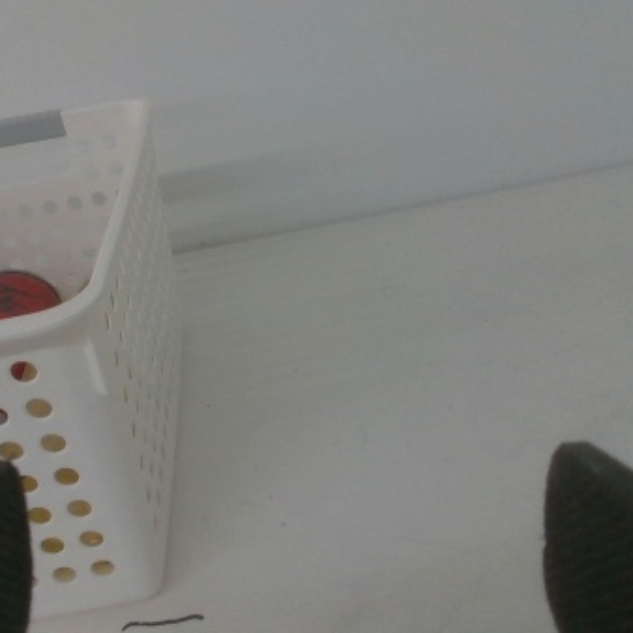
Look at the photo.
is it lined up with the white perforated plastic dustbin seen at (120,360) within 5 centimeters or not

no

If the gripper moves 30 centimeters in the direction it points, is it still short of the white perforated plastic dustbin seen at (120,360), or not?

no

